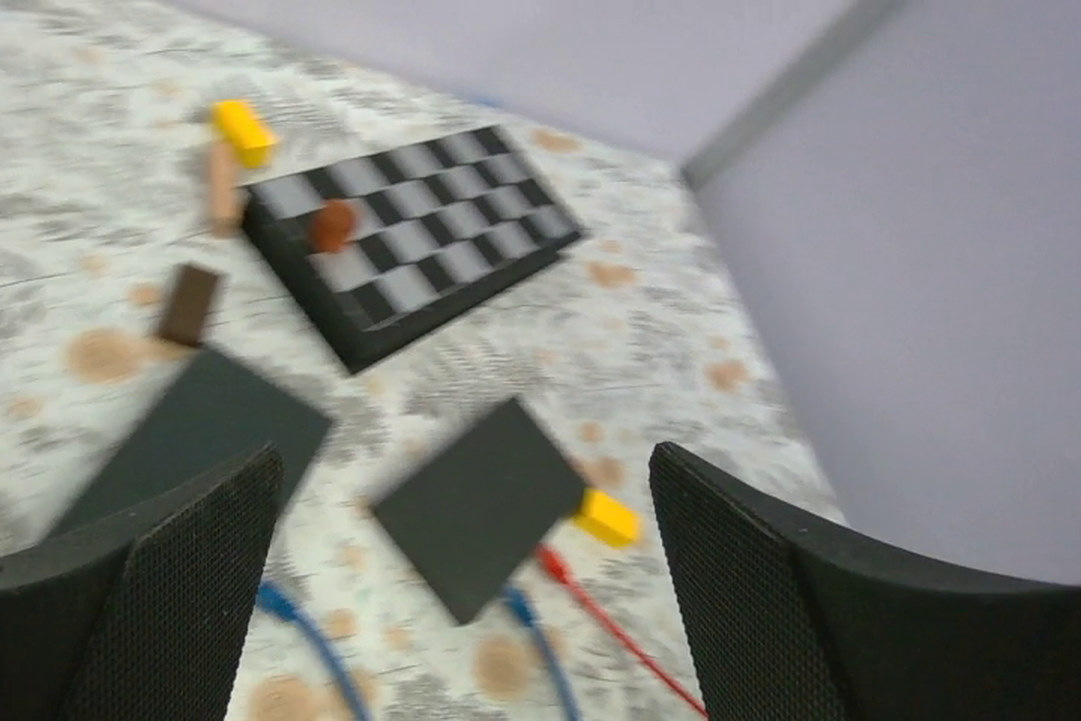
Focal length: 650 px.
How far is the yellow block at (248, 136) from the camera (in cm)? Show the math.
Actual size ≈ 5.8 cm
Opposite edges: (224, 101), (266, 161)
Size in pixels = √((266 - 224)² + (161 - 101)²) = 73 px
Distance from the camera = focal length × actual size / size in pixels = 650 × 5.8 / 73 = 51.6 cm
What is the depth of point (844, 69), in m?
0.800
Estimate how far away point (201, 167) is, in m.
0.508
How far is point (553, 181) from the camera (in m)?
0.760
